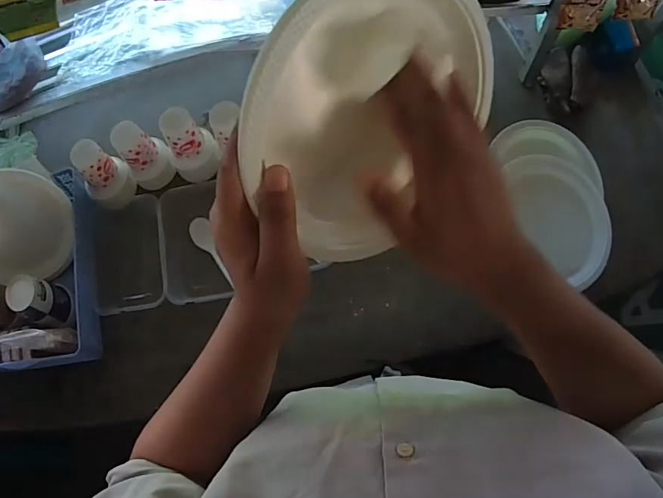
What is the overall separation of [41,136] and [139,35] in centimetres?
35.3

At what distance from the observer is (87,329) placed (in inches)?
22.23

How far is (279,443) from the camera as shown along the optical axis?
0.287 metres

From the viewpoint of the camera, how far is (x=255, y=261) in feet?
0.882

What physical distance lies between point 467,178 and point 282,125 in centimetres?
11.6

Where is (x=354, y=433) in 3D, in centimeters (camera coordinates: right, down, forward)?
(1.6, 11.9, 28.6)

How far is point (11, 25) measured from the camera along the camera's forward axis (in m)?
0.320

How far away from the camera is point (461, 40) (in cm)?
29.8

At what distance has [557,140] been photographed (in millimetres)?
654

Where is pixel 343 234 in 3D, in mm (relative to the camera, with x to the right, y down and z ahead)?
(8, -9, 309)

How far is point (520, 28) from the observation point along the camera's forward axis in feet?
2.405

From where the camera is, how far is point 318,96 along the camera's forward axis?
0.895ft

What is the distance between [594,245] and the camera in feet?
2.044

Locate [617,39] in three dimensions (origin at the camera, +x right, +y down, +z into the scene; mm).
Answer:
(533, -374, 678)

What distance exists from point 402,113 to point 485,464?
217mm
